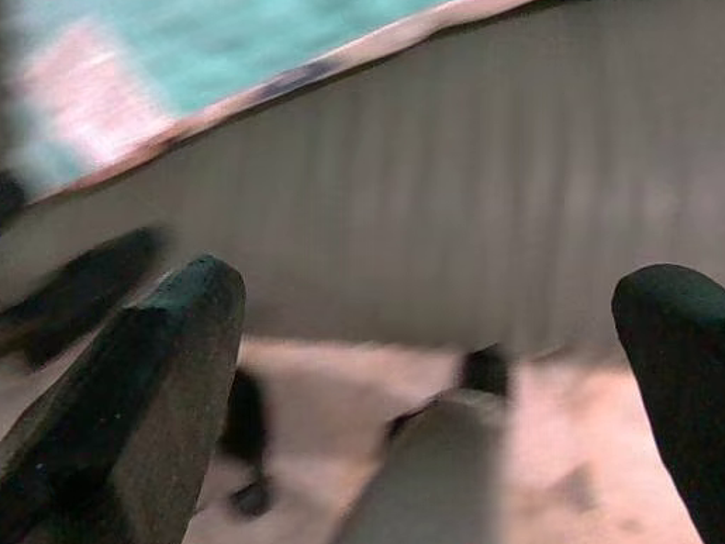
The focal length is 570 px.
How far is the spot at pixel (x=199, y=229) from me, looking through this camera (inches)? Number only.
12.5
Give me the depth of the spot at pixel (x=646, y=368). In inches, please. Number only.
3.6
For this image, determine the depth of the spot at pixel (x=369, y=323). In inches, please. Number only.
12.9
What depth would a depth sensor at the camera report for the spot at pixel (x=515, y=159) (inches)? Number only.
10.9
How far away does the spot at pixel (x=179, y=305) sit from the point where this was shot (inches)? Number only.
3.1
If I drew a straight line from the spot at pixel (x=332, y=95) to the spot at pixel (x=369, y=323), how long would it be (inches)? Number only.
5.0
